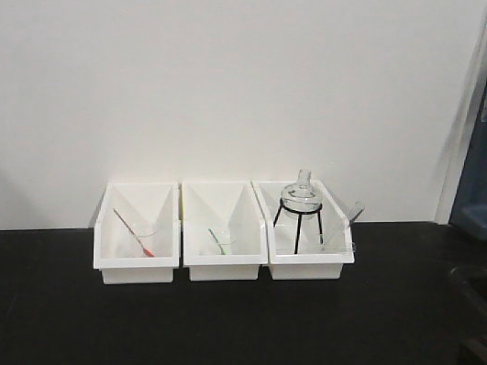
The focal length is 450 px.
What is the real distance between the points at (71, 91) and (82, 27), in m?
0.128
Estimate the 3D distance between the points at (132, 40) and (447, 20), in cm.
62.3
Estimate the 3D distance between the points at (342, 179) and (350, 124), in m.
0.129
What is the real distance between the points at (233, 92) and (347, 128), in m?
0.265
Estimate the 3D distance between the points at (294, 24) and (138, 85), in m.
0.335
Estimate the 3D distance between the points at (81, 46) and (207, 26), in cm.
25.3
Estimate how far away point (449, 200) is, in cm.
103.2
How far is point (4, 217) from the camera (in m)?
1.029
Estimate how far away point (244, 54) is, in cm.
89.8
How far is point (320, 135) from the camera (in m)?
0.970
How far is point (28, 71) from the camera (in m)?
0.902
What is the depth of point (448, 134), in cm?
98.2
